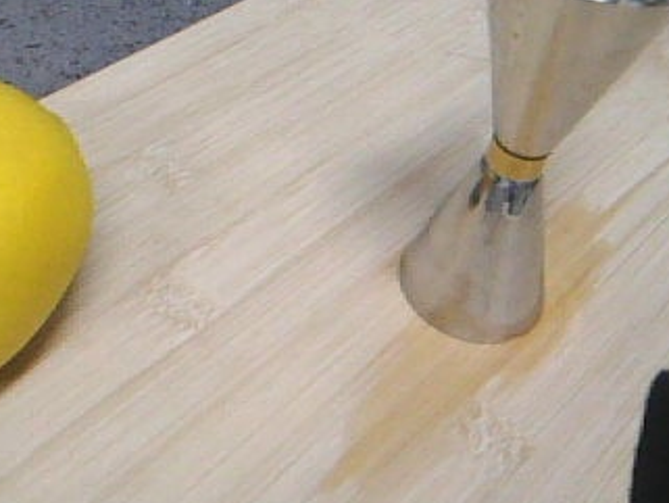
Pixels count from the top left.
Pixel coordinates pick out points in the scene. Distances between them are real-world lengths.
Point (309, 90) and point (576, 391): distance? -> 13.0 centimeters
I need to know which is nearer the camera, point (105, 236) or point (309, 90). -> Point (105, 236)
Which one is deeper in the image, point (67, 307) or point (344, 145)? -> Point (344, 145)
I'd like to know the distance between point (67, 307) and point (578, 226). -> 15.1 centimeters
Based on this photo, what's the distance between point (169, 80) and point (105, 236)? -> 7.1 centimeters
